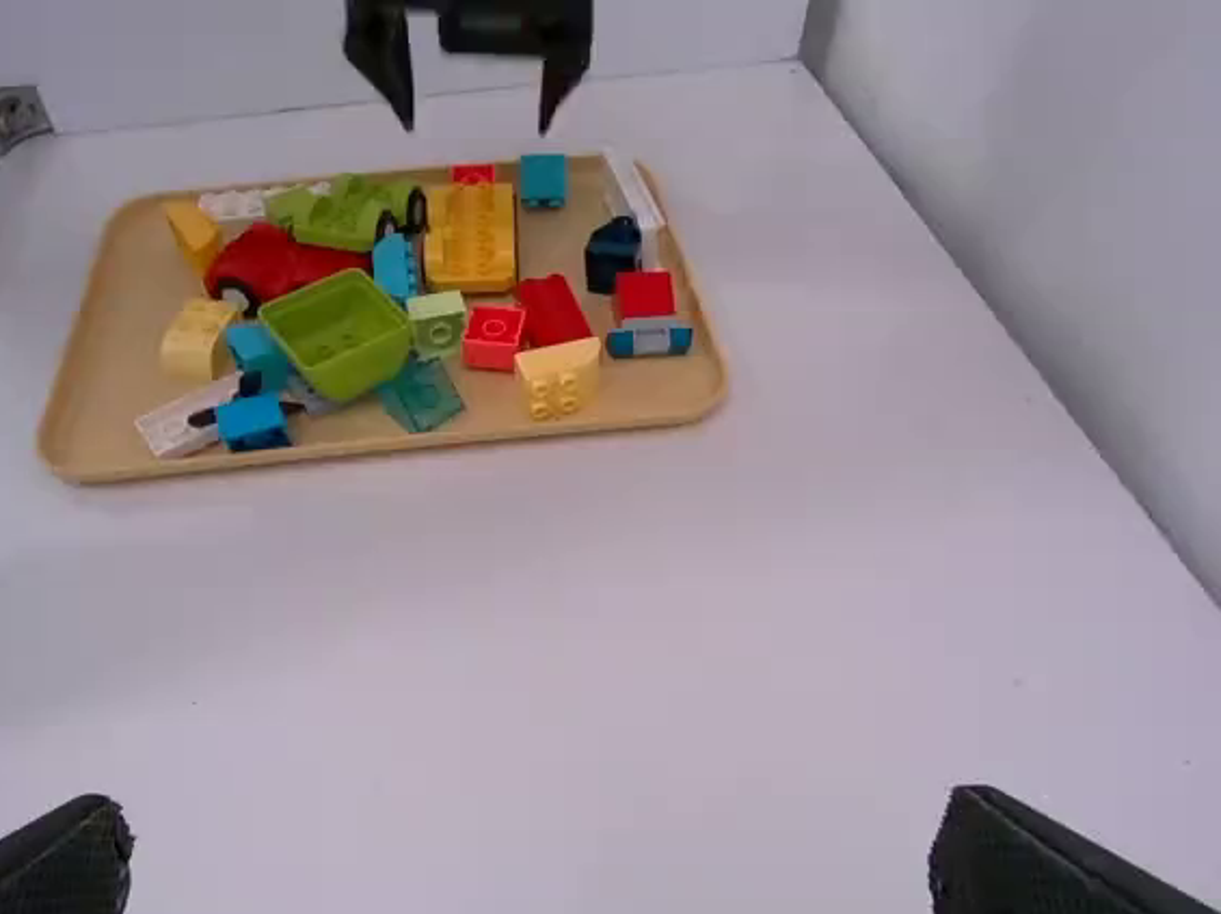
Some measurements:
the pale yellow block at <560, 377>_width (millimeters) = 44
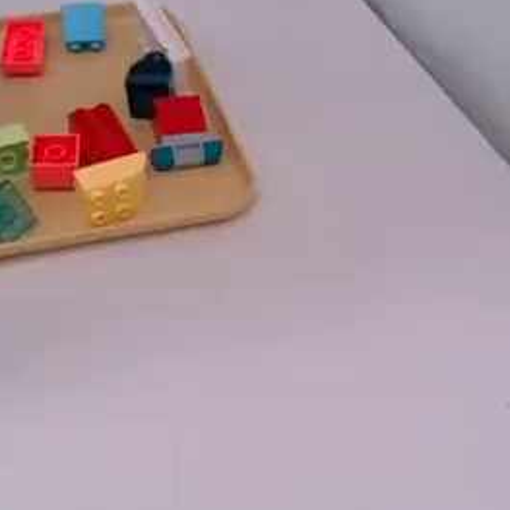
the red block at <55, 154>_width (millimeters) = 32
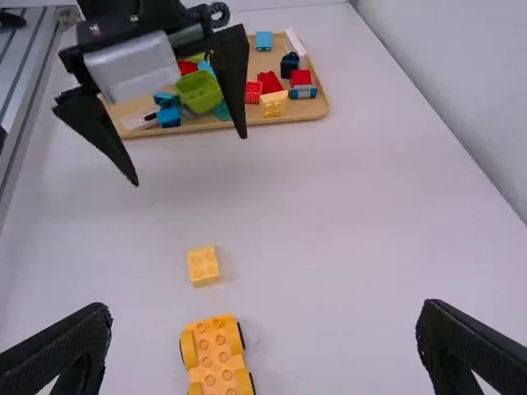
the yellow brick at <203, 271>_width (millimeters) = 32
